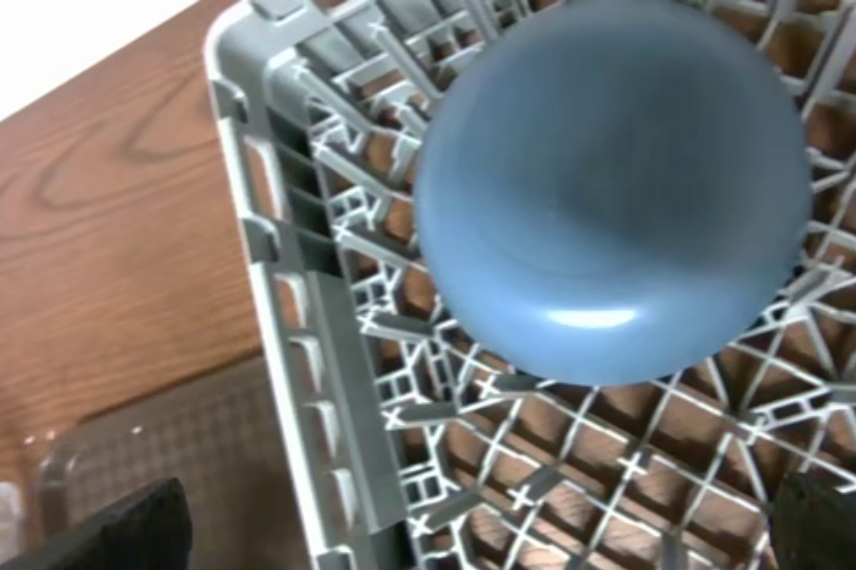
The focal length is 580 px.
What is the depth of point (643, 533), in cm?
32.9
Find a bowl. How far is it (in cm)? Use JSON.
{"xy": [615, 195], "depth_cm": 24.7}
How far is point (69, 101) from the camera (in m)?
0.532
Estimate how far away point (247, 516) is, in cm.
41.1
